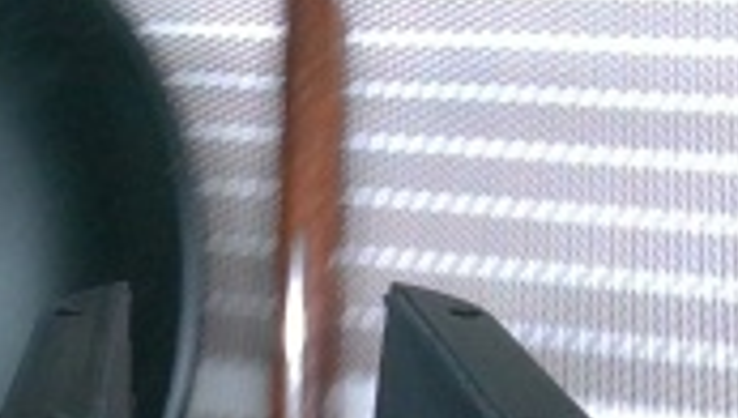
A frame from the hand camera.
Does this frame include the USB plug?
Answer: no
